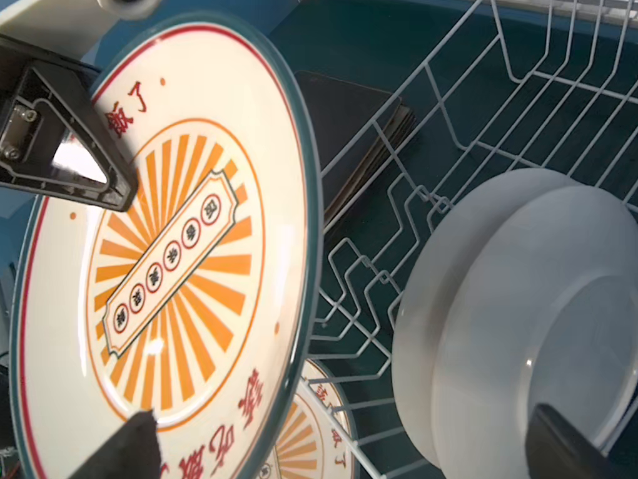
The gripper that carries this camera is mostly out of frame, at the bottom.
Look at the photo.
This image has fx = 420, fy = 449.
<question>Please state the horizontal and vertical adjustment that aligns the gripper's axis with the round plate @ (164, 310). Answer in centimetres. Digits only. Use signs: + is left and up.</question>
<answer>(7.1, -3.1)</answer>
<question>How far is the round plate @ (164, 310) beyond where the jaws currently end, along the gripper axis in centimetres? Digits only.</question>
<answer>7.5</answer>
